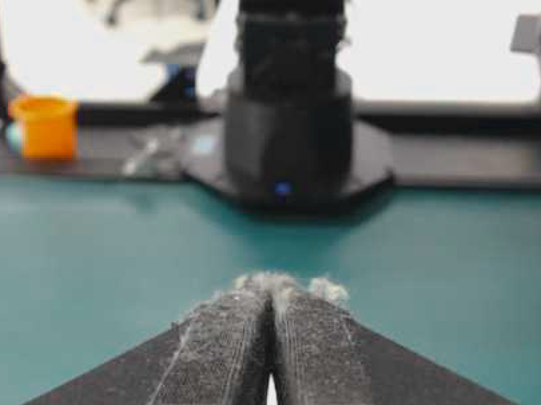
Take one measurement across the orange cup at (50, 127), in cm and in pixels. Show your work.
Physical size ≈ 5.4 cm
Edge pixels: (21, 127), (74, 128)
Apparent size = √((74 - 21)² + (128 - 127)²) = 53 px
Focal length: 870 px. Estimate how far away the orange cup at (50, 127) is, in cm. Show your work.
Distance = focal length · physical size / apparent size = 870 · 5.4 / 53 = 88.6 cm
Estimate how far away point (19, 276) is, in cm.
70.6
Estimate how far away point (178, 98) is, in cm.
106.3
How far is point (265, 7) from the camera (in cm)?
72.4
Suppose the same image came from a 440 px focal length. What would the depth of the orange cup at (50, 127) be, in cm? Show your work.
Distance = focal length · physical size / apparent size = 440 · 5.4 / 53 = 44.8 cm
